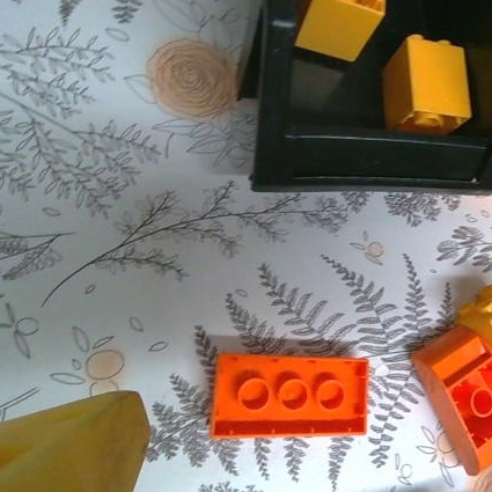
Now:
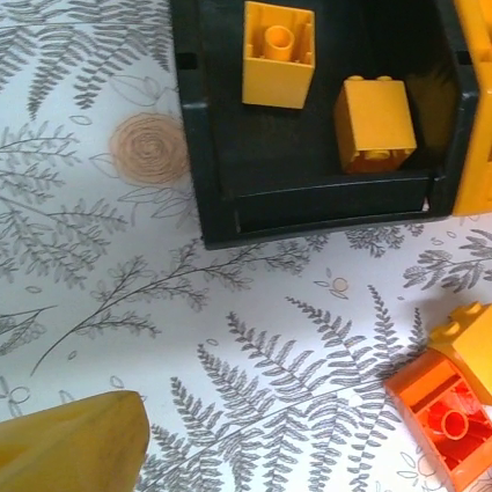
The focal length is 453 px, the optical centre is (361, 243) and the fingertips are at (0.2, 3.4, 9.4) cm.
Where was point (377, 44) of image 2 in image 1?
[432, 13]
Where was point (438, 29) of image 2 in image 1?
out of view
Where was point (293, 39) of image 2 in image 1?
out of view
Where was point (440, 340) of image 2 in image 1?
[473, 317]
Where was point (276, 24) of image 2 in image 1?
out of view
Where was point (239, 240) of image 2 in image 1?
[289, 185]
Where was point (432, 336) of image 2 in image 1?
[462, 312]
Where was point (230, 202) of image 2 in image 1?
[292, 140]
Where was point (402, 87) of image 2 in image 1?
[462, 54]
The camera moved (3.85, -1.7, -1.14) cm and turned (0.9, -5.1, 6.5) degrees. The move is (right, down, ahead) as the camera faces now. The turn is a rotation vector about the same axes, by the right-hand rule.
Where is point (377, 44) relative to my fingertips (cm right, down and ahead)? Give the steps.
Match in image 1: (432, 13)
Lens distortion: small
Without the rotation = (432, 13) rotated by (-0.9, 5.1, -6.5) degrees = (447, 10)
Shift in x = 447 - 377 = 70 px
Pixels from centre = 447 - 361 = 86 px
Depth = (focal length * move right - pixels from centre * move ahead) / shift = (453 * 3.85 - 86 * (-1.14)) / 70 = (1744.05 - (-98.04)) / 70 = 1842.09 / 70 = 26.3 cm
Right of the camera ~ 1.0 cm
Down from the camera ~ -11.7 cm
From the fingertips = (right, down, depth) - fingertips = (1.0, -11.7, 26.3) - (0.2, 3.4, 9.4) = (0.8, -15.1, 16.9) cm
Between the fingers? no
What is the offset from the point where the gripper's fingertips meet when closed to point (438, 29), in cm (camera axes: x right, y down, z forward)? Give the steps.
Match in image 1: out of view, so can't triangulate
Depth ~ 19.9 cm
Right of the camera = (x - centre x) * depth / focal length = (438 - 361) * 19.9 / 453 = 3.4 cm
Down from the camera = (y - centre y) * depth / focal length = (29 - 243) * 19.9 / 453 = -9.4 cm
From the fingertips = (right, down, depth) - fingertips = (3.4, -9.4, 19.9) - (0.2, 3.4, 9.4) = (3.2, -12.8, 10.5) cm
Between the fingers? no
